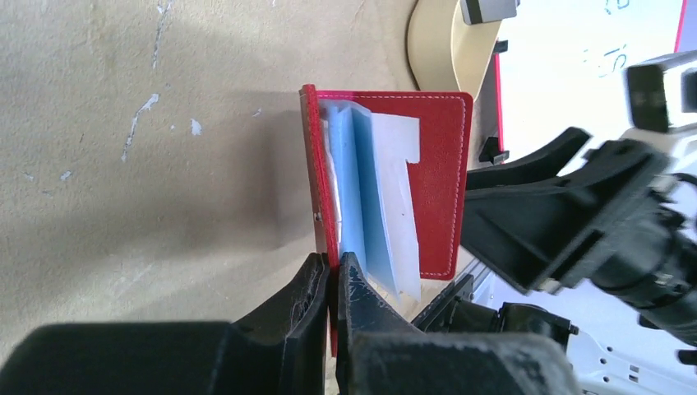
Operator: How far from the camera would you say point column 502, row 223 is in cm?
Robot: 20.4 cm
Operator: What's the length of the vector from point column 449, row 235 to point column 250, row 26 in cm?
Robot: 14.7 cm
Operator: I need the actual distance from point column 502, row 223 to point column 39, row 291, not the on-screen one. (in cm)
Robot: 21.3 cm
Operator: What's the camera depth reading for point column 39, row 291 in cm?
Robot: 12.2 cm
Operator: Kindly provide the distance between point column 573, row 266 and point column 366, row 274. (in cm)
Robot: 12.1 cm
